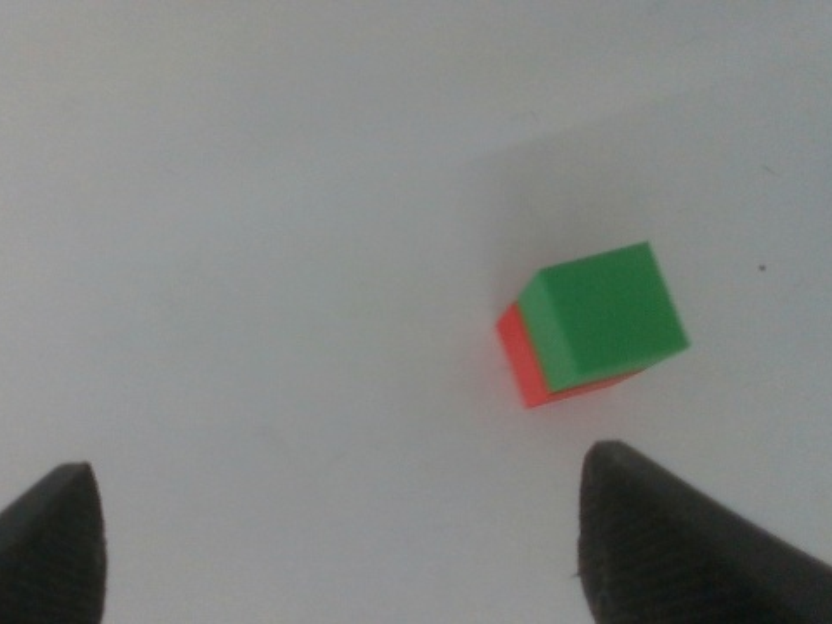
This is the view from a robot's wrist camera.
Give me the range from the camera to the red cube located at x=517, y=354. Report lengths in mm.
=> 396
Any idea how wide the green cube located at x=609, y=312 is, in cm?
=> 6.1
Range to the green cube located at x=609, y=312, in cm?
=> 31.3
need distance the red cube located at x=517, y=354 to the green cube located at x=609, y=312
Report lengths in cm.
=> 8.8
